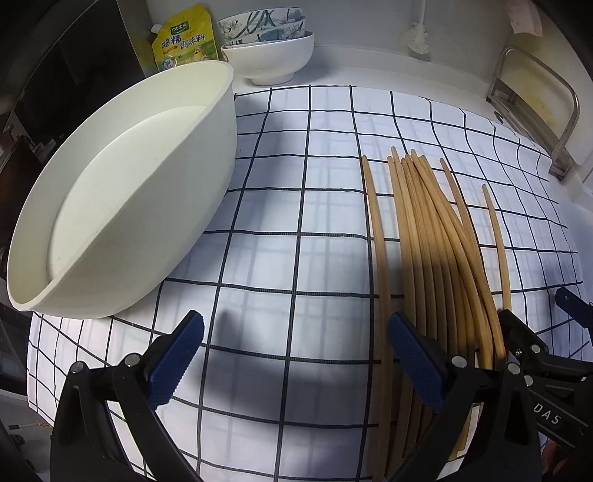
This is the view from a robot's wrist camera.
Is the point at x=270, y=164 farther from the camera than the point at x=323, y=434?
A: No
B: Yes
B
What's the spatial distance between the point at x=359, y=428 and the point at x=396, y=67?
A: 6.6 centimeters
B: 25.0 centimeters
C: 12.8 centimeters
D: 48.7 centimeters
D
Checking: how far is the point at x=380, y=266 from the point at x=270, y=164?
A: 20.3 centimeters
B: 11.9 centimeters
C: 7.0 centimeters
B
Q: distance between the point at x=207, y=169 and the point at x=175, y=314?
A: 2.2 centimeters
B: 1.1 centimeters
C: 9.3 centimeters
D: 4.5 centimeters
C
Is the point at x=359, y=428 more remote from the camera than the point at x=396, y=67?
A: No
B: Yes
A
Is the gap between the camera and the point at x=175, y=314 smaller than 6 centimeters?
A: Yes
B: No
B
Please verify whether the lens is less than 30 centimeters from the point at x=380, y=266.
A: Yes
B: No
A
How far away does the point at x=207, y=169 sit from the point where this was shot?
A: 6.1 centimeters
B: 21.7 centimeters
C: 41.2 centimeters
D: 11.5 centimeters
D
